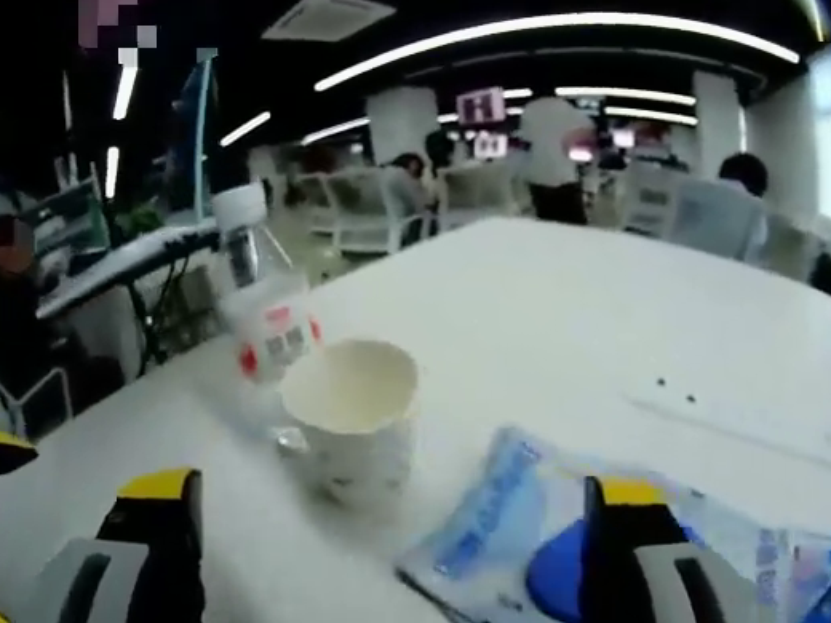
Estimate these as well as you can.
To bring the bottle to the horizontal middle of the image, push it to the right.
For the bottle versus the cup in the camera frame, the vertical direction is up.
